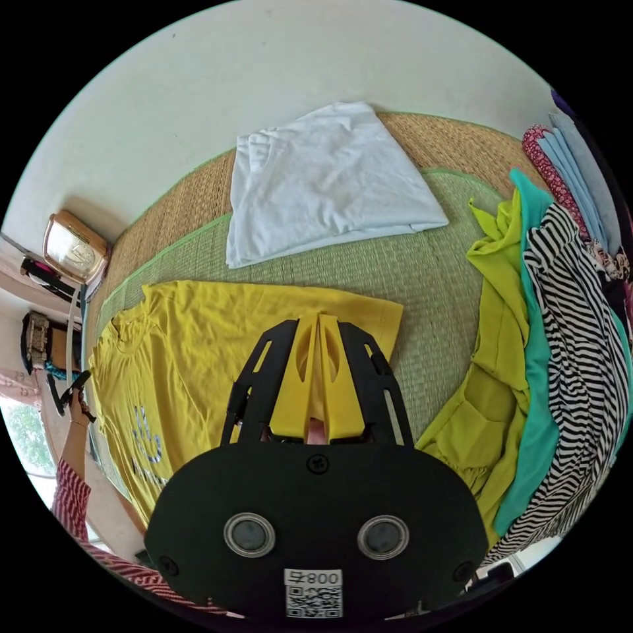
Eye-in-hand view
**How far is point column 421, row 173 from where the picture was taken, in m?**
Around 0.223 m.

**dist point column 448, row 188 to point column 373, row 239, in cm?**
Around 17.6 cm.

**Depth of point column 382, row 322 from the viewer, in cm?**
Around 20.0 cm.

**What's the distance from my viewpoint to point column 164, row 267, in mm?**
Around 308 mm.

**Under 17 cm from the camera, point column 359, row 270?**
No.

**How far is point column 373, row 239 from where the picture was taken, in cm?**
Around 22.2 cm.

